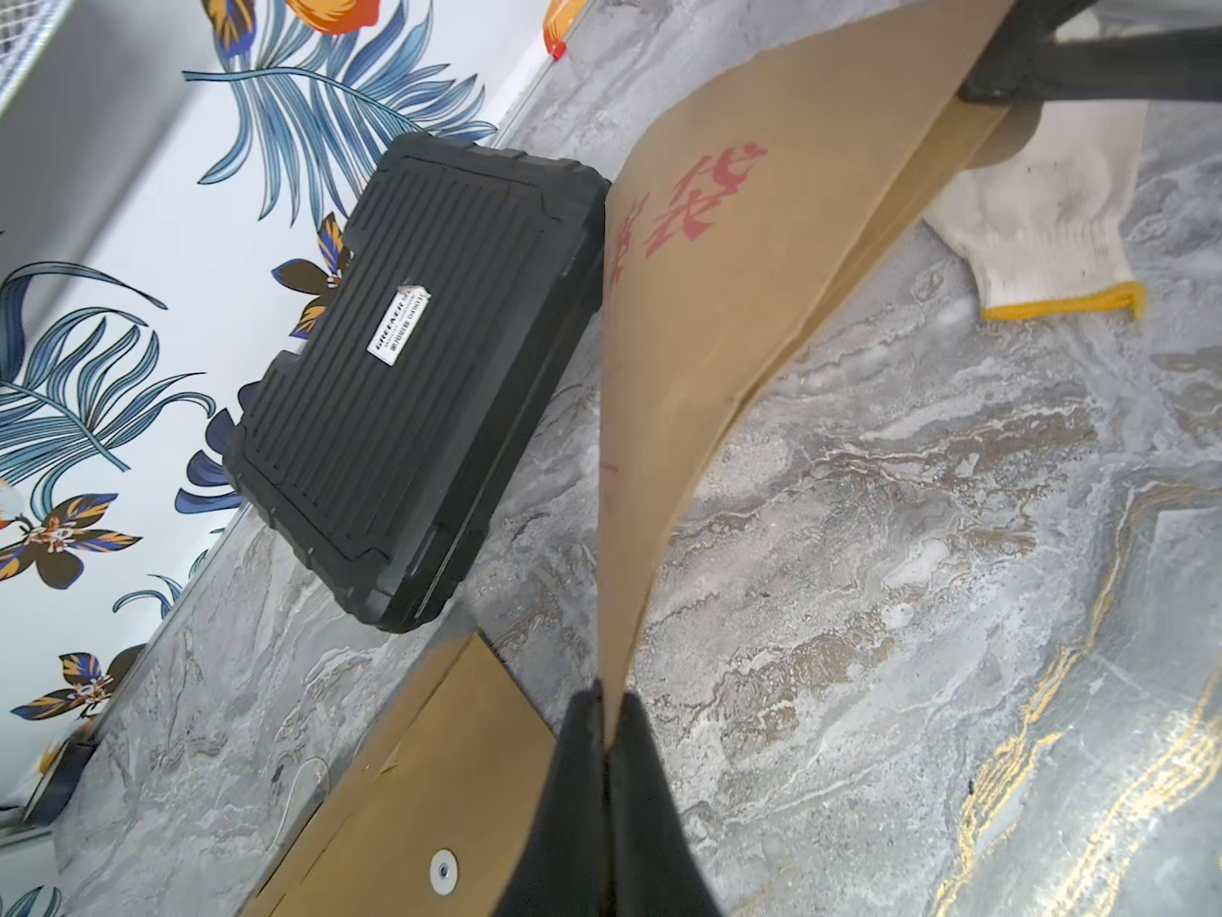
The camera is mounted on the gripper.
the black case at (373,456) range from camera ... 40 centimetres
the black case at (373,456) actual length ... 35 centimetres
